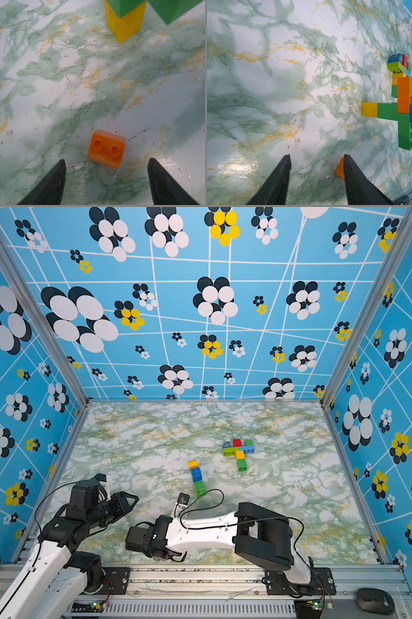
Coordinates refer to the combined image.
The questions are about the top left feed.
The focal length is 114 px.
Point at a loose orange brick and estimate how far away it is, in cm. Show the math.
Position in the image: (106, 149)
Edge pixels: (90, 143), (123, 154)
Span in the image = sqrt((123 - 90)**2 + (154 - 143)**2) = 35 px
Physical span ~ 3.3 cm
Depth = focal length * physical span / span in the image = 114 * 3.3 / 35 = 10.7 cm
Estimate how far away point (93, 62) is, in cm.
15.2
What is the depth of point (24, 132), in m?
0.150
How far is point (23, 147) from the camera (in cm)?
14.8
